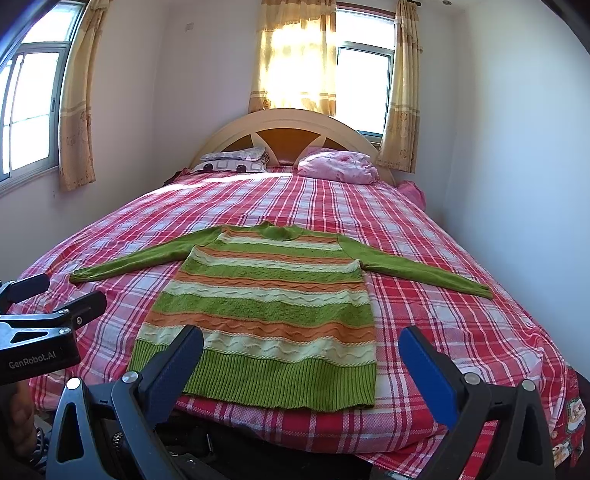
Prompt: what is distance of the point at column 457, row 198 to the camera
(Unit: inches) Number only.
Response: 72.7

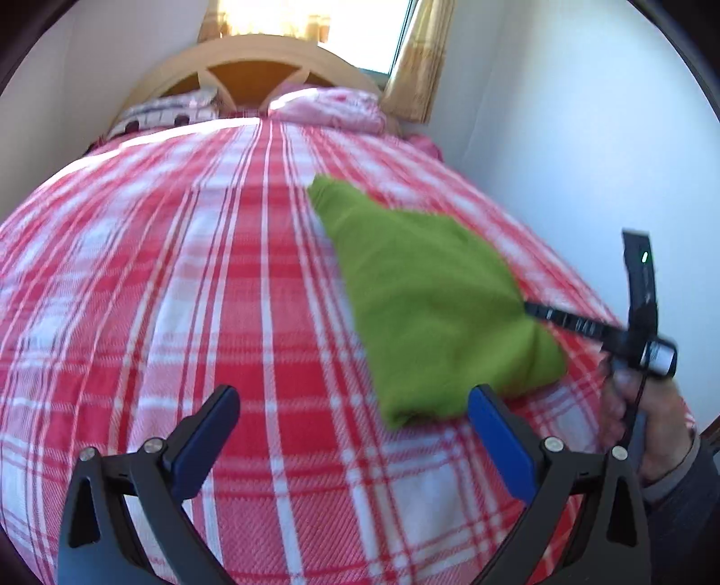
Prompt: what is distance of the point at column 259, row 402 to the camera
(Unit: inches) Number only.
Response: 6.5

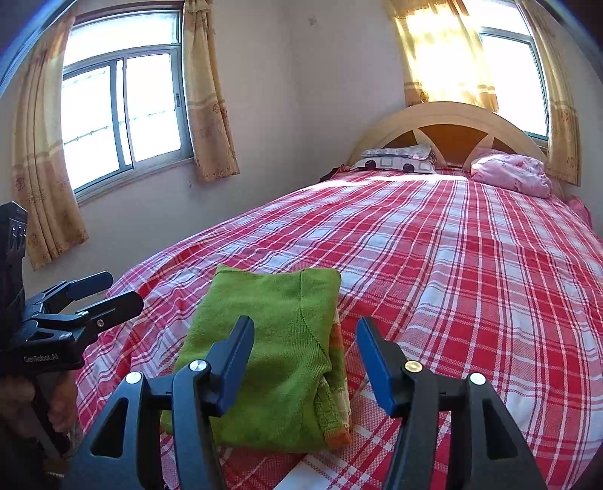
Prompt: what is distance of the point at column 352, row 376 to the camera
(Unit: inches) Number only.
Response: 8.9

